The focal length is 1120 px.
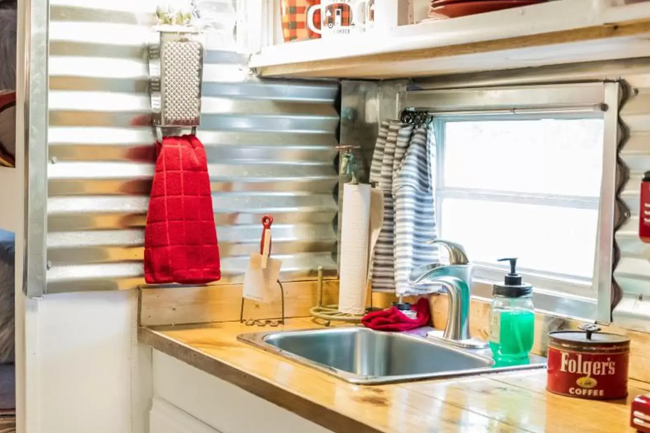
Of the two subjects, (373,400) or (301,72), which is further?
(301,72)

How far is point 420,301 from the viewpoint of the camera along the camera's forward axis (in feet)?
9.00

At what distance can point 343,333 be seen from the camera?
2680 mm

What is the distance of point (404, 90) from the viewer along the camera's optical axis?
2.84 m

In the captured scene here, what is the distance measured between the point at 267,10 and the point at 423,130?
0.48 meters

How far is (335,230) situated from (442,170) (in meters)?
0.33

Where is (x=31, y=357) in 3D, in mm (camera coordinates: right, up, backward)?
(-681, -326, -2566)

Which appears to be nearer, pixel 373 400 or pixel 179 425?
pixel 373 400

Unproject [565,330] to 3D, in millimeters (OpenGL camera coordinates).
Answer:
(493, -235, -2291)

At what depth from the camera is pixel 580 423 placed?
1.81 m

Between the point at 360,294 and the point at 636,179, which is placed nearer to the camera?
the point at 636,179

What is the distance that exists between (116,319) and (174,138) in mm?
457

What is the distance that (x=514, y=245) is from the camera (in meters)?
2.63

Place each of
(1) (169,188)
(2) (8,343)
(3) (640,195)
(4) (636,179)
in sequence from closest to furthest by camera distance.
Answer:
(3) (640,195), (4) (636,179), (1) (169,188), (2) (8,343)

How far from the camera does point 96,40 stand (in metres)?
2.55

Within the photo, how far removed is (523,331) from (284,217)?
0.78m

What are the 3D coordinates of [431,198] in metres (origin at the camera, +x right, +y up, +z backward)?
(0.26, 0.04, -2.74)

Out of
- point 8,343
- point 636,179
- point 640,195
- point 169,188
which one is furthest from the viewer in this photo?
point 8,343

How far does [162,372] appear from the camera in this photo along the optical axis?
2646mm

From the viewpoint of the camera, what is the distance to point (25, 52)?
8.20 ft

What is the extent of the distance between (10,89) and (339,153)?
49.7 inches

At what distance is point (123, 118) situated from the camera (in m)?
2.59

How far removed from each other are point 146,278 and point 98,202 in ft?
0.68
